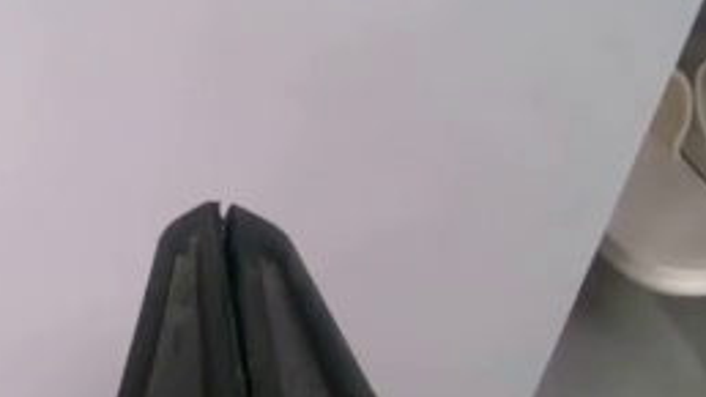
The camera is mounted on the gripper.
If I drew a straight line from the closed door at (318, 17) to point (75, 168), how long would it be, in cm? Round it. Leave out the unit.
9

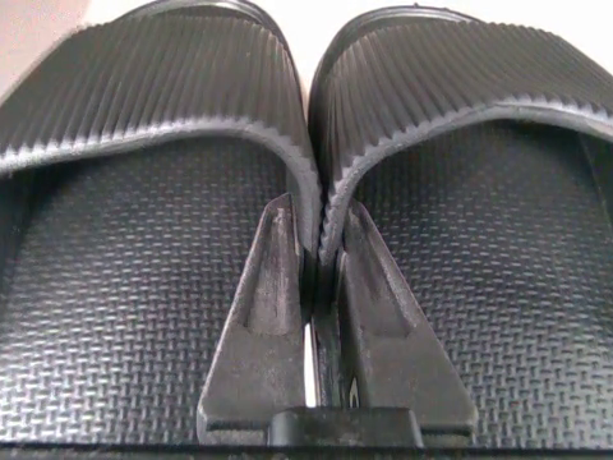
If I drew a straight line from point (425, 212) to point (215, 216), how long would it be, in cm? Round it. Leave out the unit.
7

